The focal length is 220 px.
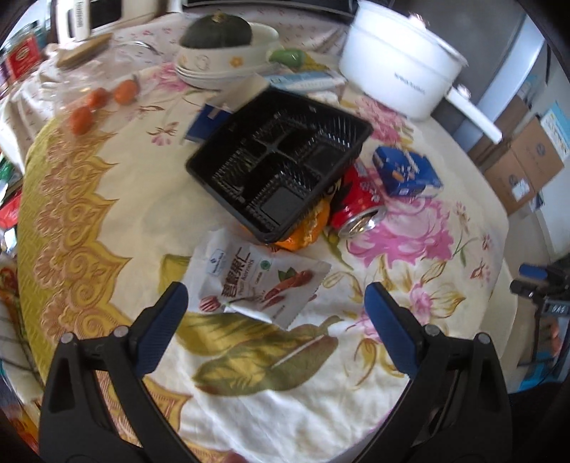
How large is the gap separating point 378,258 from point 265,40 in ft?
1.09

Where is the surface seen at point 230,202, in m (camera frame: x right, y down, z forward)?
(-0.030, -0.015, 0.144)

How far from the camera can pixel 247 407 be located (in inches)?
4.61

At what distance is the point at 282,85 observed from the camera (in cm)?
20.7

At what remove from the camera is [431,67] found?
20.6cm

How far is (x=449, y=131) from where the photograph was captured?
43.0 cm

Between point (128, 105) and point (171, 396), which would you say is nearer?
point (171, 396)

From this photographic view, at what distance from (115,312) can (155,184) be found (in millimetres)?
122

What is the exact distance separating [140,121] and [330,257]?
27.5 centimetres

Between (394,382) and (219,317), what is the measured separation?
0.538ft

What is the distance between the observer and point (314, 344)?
147mm

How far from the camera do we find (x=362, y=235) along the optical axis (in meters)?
0.20

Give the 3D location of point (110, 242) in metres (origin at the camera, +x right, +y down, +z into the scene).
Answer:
(-0.144, 0.015, 0.153)

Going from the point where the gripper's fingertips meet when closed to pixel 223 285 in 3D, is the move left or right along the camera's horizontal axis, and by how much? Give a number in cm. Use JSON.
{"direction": "left", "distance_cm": 3.4}

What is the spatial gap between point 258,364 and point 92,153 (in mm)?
288

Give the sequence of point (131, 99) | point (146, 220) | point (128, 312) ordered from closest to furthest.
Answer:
point (128, 312) → point (146, 220) → point (131, 99)

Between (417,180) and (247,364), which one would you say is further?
(417,180)

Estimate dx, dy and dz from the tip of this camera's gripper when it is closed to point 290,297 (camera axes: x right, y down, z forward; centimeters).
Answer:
(1.0, 1.1, 0.1)

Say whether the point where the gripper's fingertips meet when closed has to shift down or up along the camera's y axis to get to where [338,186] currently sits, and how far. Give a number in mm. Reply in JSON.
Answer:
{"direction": "up", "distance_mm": 65}

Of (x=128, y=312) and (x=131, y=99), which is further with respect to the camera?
(x=131, y=99)

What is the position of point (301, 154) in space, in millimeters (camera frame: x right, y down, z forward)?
(20, -55, 165)

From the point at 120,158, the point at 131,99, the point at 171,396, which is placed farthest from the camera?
the point at 131,99

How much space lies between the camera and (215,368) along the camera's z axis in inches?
5.05

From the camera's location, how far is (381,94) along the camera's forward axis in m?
0.29

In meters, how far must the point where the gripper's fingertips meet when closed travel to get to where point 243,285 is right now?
0.03

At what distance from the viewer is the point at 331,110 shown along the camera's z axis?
0.15 metres

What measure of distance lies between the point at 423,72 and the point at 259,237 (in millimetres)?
356
